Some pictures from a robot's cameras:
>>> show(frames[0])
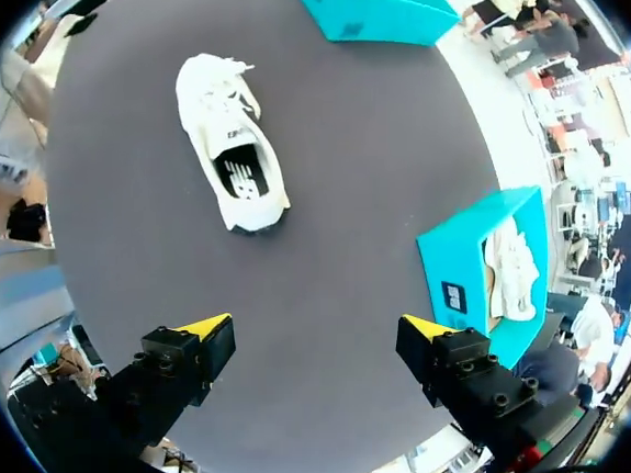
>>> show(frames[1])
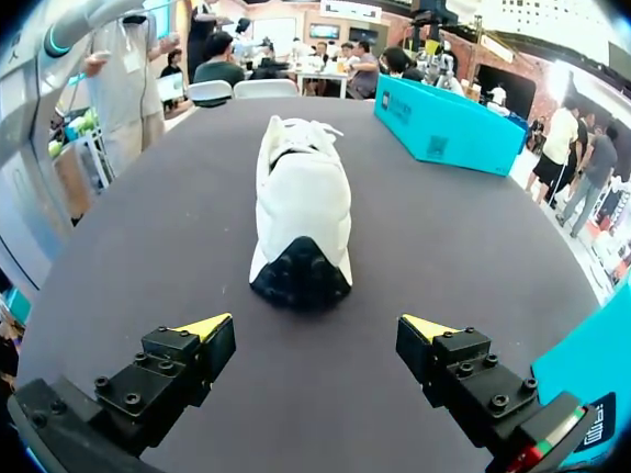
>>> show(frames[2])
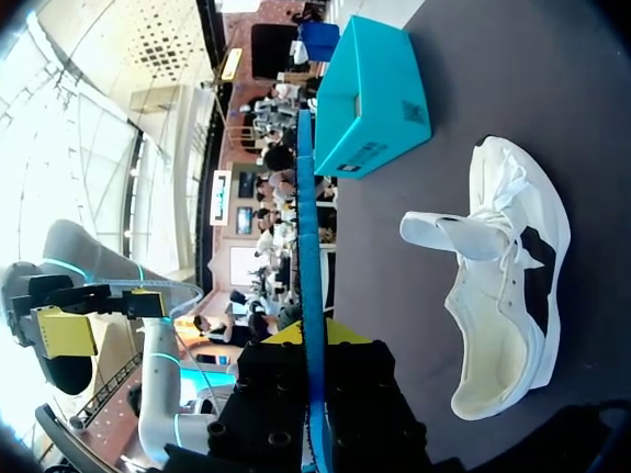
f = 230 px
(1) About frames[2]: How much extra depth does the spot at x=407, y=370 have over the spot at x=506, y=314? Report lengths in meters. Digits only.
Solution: 0.273
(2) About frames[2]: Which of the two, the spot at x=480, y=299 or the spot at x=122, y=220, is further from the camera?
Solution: spot at x=122, y=220
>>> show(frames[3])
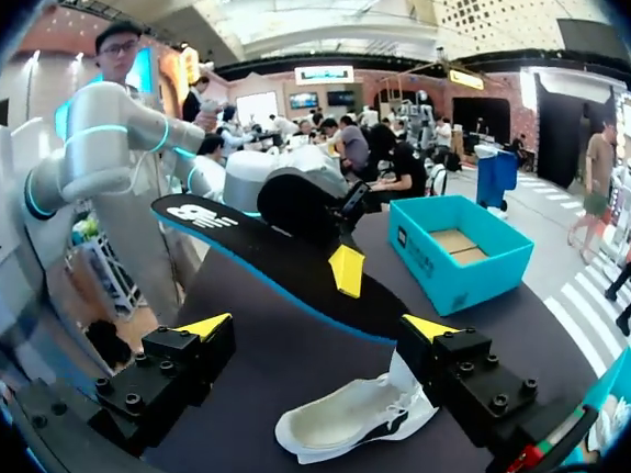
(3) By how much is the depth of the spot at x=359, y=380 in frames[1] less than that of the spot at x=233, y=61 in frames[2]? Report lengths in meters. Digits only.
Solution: 4.539
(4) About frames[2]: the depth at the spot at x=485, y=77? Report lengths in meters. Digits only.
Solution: 0.200
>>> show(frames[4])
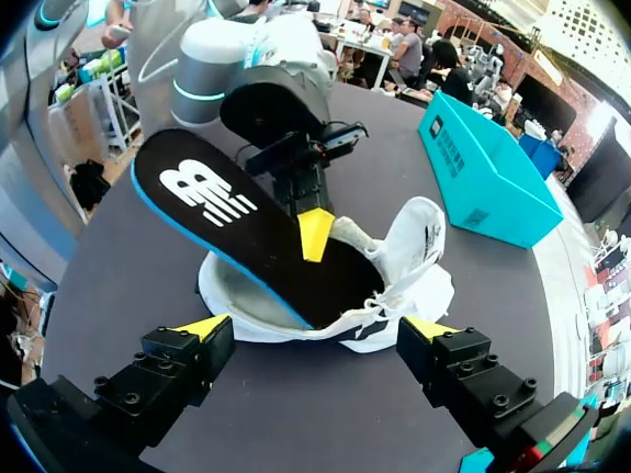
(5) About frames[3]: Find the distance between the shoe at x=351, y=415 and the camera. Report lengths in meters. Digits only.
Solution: 0.240
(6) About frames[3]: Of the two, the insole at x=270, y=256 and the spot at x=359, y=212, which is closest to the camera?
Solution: insole at x=270, y=256
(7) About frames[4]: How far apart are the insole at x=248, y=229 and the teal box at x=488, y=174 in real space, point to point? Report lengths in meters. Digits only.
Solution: 0.366
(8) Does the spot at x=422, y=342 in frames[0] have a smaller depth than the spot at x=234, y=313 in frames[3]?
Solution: Yes
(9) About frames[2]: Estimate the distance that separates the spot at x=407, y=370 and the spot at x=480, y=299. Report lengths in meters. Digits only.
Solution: 0.311
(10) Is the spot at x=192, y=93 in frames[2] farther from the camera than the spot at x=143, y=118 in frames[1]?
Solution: Yes
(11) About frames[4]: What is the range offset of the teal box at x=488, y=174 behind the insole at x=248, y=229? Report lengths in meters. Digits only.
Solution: 0.153
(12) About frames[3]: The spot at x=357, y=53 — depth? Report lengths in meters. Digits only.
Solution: 5.205
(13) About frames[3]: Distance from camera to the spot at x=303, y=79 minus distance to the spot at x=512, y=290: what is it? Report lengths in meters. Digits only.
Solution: 5.159
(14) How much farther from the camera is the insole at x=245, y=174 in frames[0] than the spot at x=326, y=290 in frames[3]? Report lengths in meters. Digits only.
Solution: 0.116
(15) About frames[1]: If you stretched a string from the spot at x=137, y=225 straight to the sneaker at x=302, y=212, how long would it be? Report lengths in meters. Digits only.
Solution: 0.268
